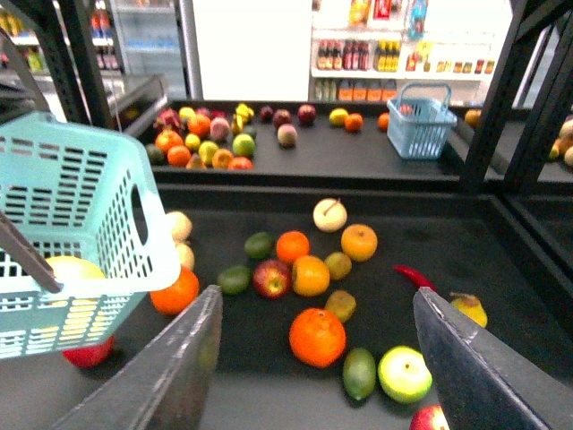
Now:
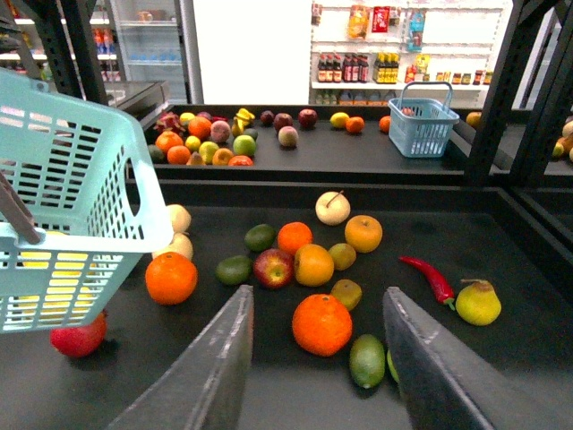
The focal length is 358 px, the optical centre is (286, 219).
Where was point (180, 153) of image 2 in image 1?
[180, 155]
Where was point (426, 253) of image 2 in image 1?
[419, 262]
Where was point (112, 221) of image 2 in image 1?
[121, 245]
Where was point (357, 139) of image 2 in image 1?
[356, 137]
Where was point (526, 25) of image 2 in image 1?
[524, 40]
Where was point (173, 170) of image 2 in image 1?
[173, 174]
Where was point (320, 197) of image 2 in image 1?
[318, 204]
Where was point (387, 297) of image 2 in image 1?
on the gripper
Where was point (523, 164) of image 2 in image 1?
[517, 171]
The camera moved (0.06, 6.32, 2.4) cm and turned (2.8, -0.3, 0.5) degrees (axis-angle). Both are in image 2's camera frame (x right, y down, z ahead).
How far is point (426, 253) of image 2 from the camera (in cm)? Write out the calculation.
In image 1: (419, 262)
Lens distortion: small
With the camera's turn undone = (419, 262) rotated by (-2.8, 0.3, -0.5) degrees = (423, 279)
Parallax in y = 279 - 253 = 26 px
Pixels from centre = 279 - 219 = 60 px
Depth = (focal length * move down - pixels from centre * move ahead) / parallax = (358 * 6.32 - 60 * 2.4) / 26 = (2262.56 - 144) / 26 = 2118.56 / 26 = 81.5 cm
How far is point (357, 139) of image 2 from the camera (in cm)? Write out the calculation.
In image 1: (356, 137)
Lens distortion: small
With the camera's turn undone = (356, 137) rotated by (-2.8, 0.3, -0.5) degrees = (357, 155)
Parallax in y = 155 - 139 = 16 px
Pixels from centre = 155 - 219 = -64 px
Depth = (focal length * move down - pixels from centre * move ahead) / parallax = (358 * 6.32 - (-64) * 2.4) / 16 = (2262.56 - (-153.6)) / 16 = 2416.16 / 16 = 151.0 cm
